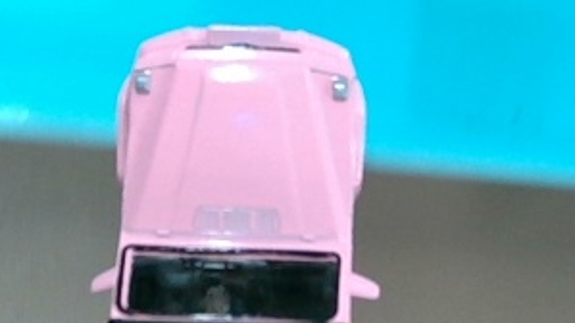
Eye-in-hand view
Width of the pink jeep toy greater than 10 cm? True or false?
False.

